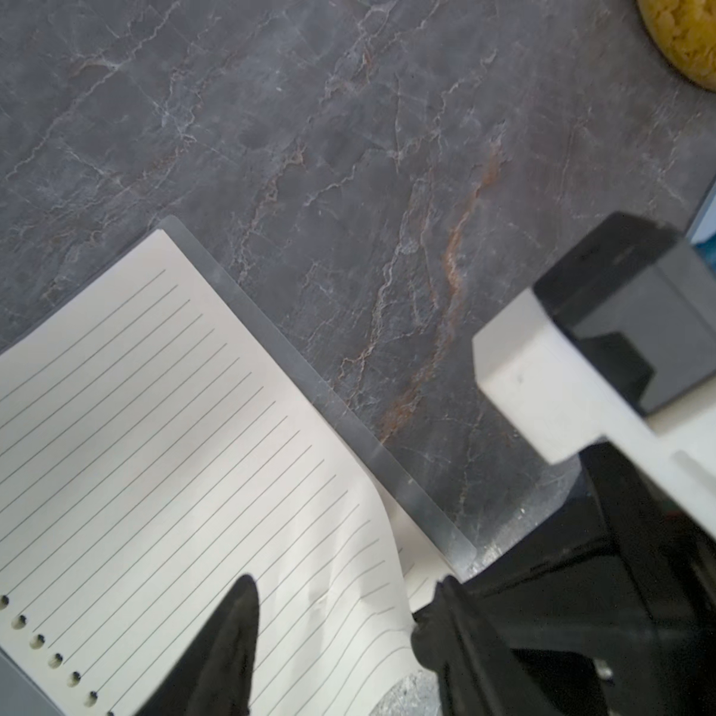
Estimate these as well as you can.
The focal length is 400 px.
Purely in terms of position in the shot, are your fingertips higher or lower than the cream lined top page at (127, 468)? lower
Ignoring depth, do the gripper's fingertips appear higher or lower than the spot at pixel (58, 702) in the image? higher
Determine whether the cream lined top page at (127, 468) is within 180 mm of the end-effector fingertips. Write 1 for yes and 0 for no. 1
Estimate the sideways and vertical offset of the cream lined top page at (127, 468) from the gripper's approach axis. left 92 mm / down 25 mm
